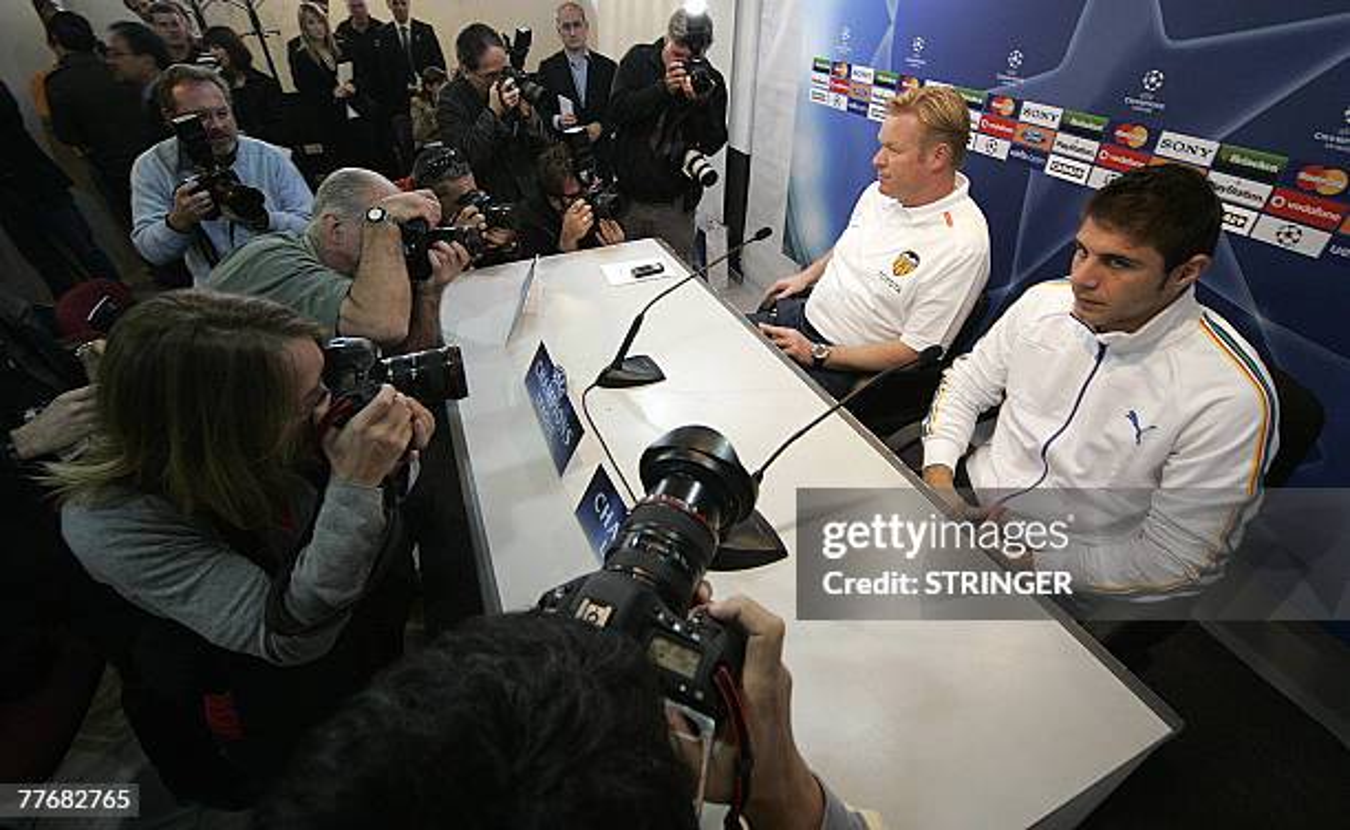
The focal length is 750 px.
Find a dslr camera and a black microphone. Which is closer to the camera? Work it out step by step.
Dslr camera: pixel (671, 568), depth ≈ 58.8 cm
Black microphone: pixel (868, 385), depth ≈ 100.8 cm
Compare the depths: 58.8 < 100.8
Closer to the camera: dslr camera
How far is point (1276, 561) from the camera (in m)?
1.305
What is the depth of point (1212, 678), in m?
1.320
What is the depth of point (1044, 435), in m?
1.150
